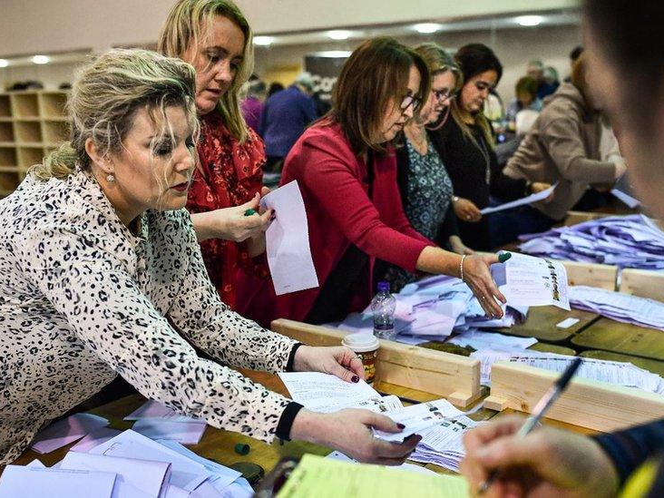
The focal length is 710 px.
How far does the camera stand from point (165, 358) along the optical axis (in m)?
1.21

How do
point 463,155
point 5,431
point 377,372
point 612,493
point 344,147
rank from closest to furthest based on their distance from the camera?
point 612,493, point 5,431, point 377,372, point 344,147, point 463,155

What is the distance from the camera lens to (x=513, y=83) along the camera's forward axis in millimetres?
6335

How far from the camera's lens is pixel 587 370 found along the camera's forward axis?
1783 mm

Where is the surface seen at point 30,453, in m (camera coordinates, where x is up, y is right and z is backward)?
(-0.43, -0.64, -1.52)

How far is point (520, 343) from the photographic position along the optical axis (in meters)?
2.06

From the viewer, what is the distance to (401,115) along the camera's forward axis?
2285 millimetres

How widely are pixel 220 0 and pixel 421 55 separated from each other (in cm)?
68

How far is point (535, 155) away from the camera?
3709 mm

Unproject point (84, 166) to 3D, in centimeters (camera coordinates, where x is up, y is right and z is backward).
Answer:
(16, -48, -141)

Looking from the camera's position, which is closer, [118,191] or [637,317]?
[118,191]

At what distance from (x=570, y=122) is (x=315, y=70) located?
11.6 ft

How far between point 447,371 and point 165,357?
74 centimetres

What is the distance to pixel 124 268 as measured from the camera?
1330 mm

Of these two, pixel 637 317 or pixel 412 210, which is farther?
pixel 412 210

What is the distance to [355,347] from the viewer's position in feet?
5.67

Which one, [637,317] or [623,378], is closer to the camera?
[623,378]

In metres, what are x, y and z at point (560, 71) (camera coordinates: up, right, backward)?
(1.56, 2.01, -6.19)

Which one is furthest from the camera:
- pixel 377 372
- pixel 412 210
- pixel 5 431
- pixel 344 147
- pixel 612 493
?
pixel 412 210

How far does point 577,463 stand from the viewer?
690mm

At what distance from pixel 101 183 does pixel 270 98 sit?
533 cm

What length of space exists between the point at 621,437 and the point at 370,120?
1.65 m

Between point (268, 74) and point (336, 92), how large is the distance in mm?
4691
